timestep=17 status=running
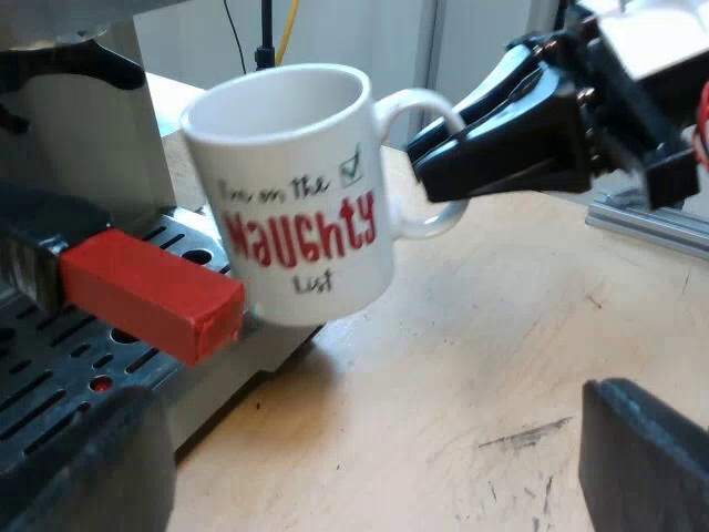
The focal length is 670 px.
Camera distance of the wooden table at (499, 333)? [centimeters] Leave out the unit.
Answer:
47.4
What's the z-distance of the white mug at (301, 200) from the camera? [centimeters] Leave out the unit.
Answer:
26.8
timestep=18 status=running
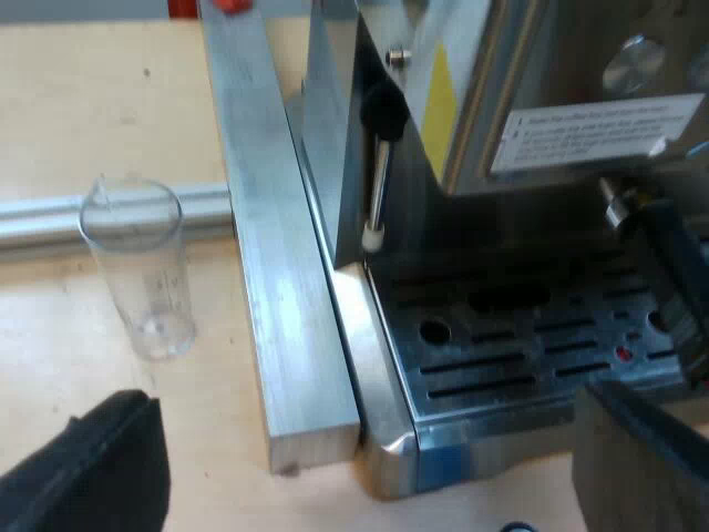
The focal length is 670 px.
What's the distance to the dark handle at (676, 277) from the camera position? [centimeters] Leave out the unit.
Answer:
25.6
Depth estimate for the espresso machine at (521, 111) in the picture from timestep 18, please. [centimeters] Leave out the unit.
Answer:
20.4
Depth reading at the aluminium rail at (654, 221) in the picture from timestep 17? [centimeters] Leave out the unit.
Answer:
58.1
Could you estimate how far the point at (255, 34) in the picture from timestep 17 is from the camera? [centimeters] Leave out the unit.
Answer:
152.2
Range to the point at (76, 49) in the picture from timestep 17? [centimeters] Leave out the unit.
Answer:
31.1
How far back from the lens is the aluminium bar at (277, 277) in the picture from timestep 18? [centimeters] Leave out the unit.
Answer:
41.9
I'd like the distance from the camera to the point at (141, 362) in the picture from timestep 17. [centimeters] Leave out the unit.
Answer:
34.5
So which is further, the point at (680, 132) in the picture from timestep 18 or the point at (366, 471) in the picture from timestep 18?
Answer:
point at (366, 471) in the picture from timestep 18
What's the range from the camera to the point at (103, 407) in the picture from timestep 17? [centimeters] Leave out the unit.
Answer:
10.6
